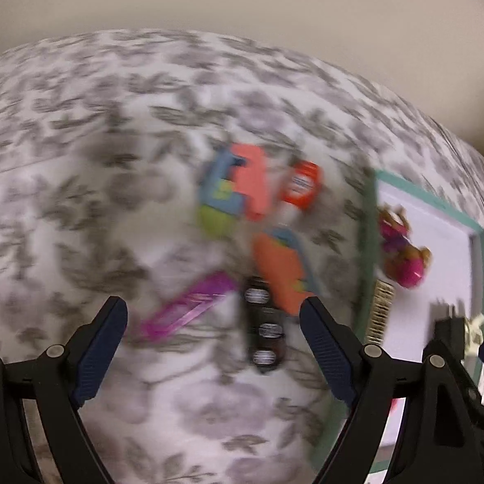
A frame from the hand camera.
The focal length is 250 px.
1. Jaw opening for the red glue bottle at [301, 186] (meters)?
0.03 m
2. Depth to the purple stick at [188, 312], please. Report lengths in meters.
0.18 m
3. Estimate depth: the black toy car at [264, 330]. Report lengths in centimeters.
16 cm
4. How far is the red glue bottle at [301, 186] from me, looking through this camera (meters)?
0.21 m
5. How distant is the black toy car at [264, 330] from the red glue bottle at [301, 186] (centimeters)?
13 cm
